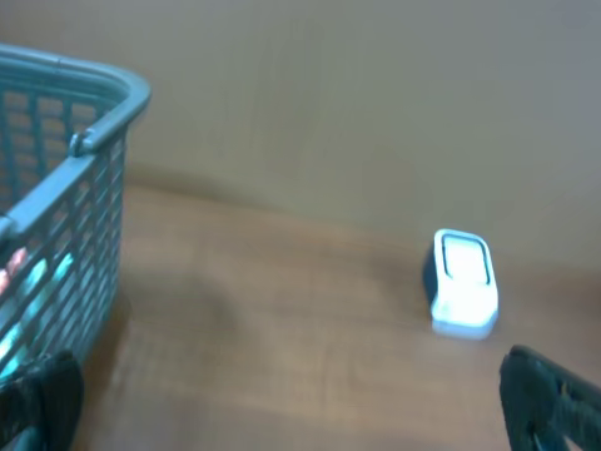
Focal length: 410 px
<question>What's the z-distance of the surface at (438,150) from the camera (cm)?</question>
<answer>66.5 cm</answer>
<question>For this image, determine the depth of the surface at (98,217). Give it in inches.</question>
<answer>13.6 in</answer>
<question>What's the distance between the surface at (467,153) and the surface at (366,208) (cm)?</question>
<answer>19.1 cm</answer>
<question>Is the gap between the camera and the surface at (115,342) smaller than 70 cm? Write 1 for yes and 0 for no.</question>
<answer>1</answer>
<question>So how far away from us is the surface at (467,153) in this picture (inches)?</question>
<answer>26.2 in</answer>
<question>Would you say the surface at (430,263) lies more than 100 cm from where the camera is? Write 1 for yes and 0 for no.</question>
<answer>0</answer>
